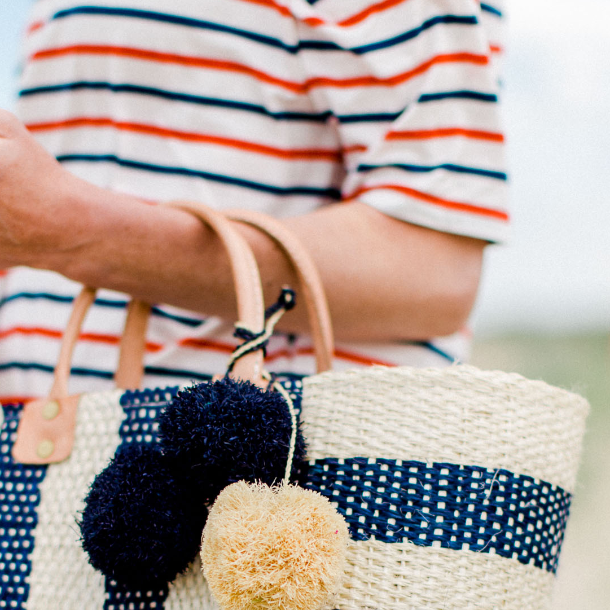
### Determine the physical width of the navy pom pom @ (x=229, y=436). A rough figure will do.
around 8 cm

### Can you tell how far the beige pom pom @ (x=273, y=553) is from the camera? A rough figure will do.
around 97 cm

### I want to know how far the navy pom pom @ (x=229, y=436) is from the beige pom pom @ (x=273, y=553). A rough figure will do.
around 8 cm

